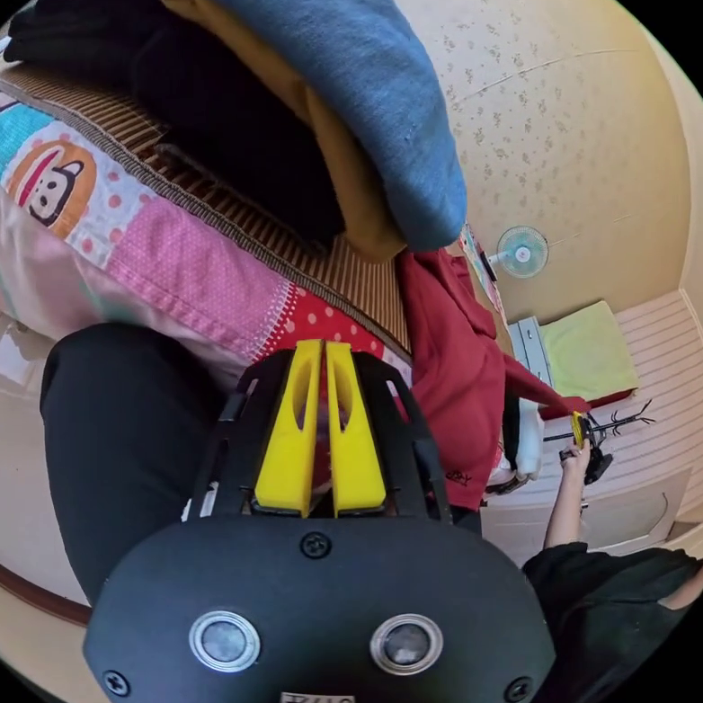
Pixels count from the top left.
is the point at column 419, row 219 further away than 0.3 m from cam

No.

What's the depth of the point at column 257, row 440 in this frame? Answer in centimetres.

7.3

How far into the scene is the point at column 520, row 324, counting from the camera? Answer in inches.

92.5

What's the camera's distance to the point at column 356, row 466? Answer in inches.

2.8

